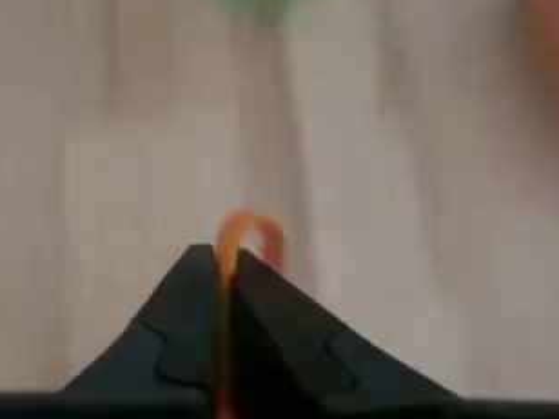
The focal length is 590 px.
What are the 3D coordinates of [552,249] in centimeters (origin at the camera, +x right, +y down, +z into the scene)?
(9.9, 1.4, 24.1)

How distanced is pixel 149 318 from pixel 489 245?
0.616 ft

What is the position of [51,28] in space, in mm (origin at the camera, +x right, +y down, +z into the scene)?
(-97, -78, 235)

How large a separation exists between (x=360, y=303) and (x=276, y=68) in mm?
99

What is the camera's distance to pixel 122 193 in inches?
8.77

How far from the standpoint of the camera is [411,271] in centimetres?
23.1

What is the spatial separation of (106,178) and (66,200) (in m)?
0.018

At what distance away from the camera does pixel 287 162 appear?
235mm

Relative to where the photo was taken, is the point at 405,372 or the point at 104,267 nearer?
the point at 405,372

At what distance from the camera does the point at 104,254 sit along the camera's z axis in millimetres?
216

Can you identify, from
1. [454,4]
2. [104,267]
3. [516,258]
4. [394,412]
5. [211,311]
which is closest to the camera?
[394,412]

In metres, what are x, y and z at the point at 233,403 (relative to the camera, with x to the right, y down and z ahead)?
(-0.007, 0.030, 0.092)

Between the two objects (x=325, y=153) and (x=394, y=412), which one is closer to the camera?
(x=394, y=412)

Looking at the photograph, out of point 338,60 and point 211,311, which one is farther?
point 338,60

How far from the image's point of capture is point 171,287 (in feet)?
0.279

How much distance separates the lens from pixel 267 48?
246mm

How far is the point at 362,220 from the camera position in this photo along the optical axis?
0.766 feet

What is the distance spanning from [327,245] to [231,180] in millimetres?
44

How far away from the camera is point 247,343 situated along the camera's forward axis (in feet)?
0.279

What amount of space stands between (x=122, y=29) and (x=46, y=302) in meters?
0.117

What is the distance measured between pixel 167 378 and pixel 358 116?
196 millimetres

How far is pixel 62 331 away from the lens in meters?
0.207

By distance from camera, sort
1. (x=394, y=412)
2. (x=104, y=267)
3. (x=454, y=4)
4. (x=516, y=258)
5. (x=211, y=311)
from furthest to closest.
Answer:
1. (x=454, y=4)
2. (x=516, y=258)
3. (x=104, y=267)
4. (x=211, y=311)
5. (x=394, y=412)
